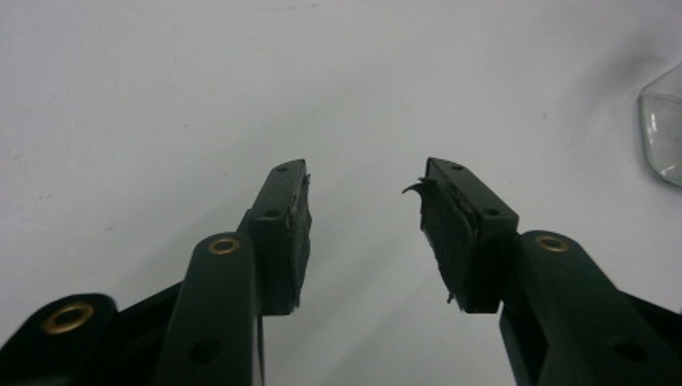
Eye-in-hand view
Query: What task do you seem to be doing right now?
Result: I can't tell the exact task, but my gripper is open and empty above a pale surface, perhaps before reaching for something.
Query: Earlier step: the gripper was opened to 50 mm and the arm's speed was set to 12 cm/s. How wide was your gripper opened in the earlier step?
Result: It was opened to 50 mm.
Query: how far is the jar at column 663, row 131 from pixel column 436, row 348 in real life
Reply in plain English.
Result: The distance is about 202 millimeters.
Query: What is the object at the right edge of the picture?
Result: It looks like part of a clear glass or plastic container, cut off by the edge of the picture.
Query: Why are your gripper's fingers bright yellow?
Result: They aren't yellow; the gripper's fingers are black or very dark.
